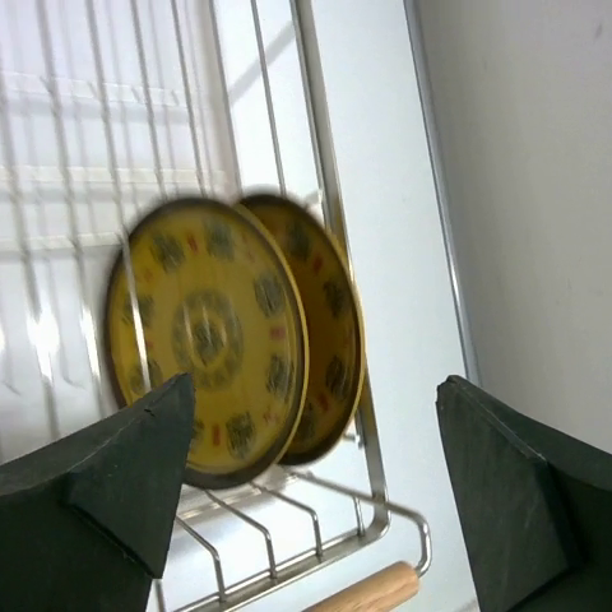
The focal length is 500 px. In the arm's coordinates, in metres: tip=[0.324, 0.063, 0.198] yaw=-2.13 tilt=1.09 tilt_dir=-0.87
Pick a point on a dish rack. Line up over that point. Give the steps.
Dish rack: at (56, 117)
Going straight down, the gripper lands at: (153, 385)
Gap right in the image ≈ -0.068 m
Gap up in the image ≈ 0.166 m
Image right, in the arm's axes = (cos(yaw), sin(yaw)) = (cos(-2.13), sin(-2.13)) = (-0.531, -0.848)
Image up, in the arm's axes = (-sin(yaw), cos(yaw)) = (0.848, -0.531)
Move = gap right × image right + gap up × image up = -0.068 × (-0.531, -0.848) + 0.166 × (0.848, -0.531) = (0.177, -0.030) m
Target = tip + move = (0.324, 0.063) + (0.177, -0.030) = (0.501, 0.033) m
Length of the move = √(0.177² + (-0.030)²) = 0.180 m
Lined up before the move (within 0.02 m)? 0.180 ≥ 0.02, so no
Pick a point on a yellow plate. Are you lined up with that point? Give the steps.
Yellow plate: at (314, 255)
Going straight down, the gripper lands at: (153, 385)
Gap right in the image ≈ 0.047 m
Gap up in the image ≈ 0.064 m
Image right, in the arm's axes = (cos(yaw), sin(yaw)) = (cos(-2.13), sin(-2.13)) = (-0.531, -0.848)
Image up, in the arm's axes = (-sin(yaw), cos(yaw)) = (0.848, -0.531)
Move = gap right × image right + gap up × image up = 0.047 × (-0.531, -0.848) + 0.064 × (0.848, -0.531) = (0.029, -0.074) m
Target = tip + move = (0.324, 0.063) + (0.029, -0.074) = (0.353, -0.011) m
Length of the move = √(0.029² + (-0.074)²) = 0.079 m
Lined up (within 0.02 m)? 0.079 ≥ 0.02, so no
